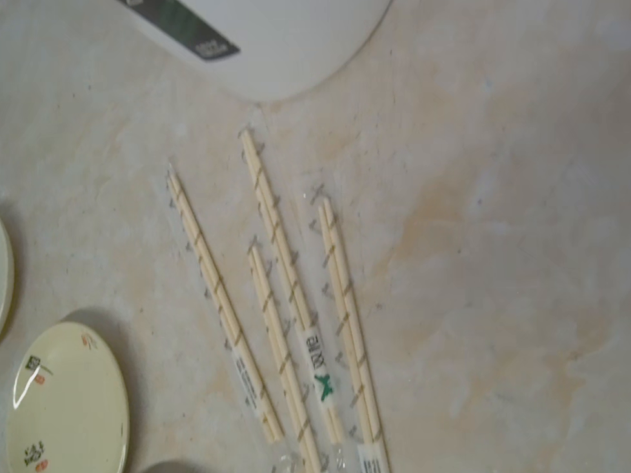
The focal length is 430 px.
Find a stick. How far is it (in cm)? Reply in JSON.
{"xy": [272, 428], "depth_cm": 25.6}
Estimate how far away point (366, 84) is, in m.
0.24
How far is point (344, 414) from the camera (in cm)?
23.6
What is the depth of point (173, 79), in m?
0.32
